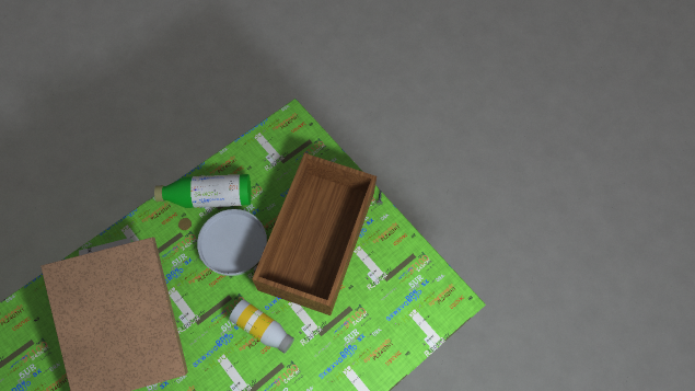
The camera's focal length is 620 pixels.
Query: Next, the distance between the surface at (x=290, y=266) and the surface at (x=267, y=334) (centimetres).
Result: 13.5
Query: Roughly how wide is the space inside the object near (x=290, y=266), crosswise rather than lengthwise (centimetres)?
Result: 12.3
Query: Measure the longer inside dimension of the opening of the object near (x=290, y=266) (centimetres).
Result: 23.3
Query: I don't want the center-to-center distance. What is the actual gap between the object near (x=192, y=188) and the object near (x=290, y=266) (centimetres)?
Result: 6.9
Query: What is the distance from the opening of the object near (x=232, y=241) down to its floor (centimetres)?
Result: 1.6
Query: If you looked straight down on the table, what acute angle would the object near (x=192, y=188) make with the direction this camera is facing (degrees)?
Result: 84
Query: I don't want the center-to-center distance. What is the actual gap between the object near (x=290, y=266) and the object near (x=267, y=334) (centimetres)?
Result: 2.8
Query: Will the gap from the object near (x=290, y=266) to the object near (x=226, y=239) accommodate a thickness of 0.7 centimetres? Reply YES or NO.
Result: YES
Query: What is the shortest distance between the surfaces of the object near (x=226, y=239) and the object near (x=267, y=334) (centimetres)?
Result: 4.8
